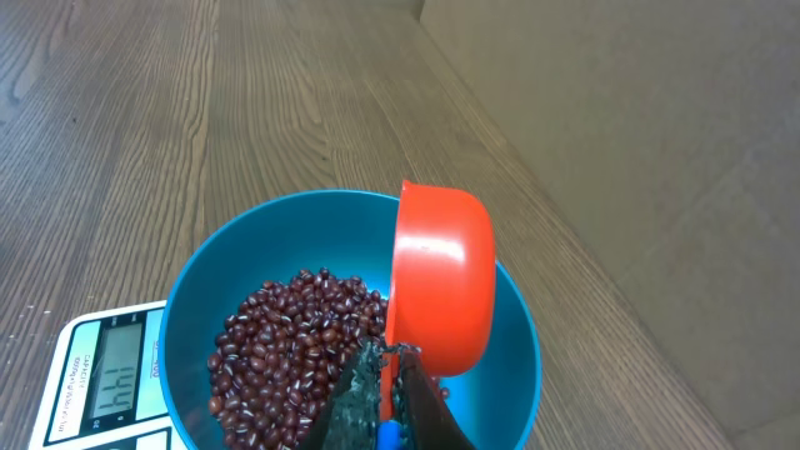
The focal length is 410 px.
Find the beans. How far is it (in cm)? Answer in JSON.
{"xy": [294, 344], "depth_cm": 21.3}
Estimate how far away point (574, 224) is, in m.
0.445
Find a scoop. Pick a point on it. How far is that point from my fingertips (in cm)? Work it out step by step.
Where the fingertips would meet: pixel (395, 372), depth ≈ 9.5 cm
Scoop: pixel (444, 281), depth ≈ 12.1 cm
Forward = object depth - fingertip depth = 12.1 - 9.5 = 2.6 cm
Right of the fingertips ≈ 1.4 cm
Down from the fingertips ≈ -1.7 cm
Total distance = √(forward² + right² + down²) = √(2.6² + 1.4² + (-1.7)²) = 3.4 cm
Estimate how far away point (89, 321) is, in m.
0.237
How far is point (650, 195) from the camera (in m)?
0.359
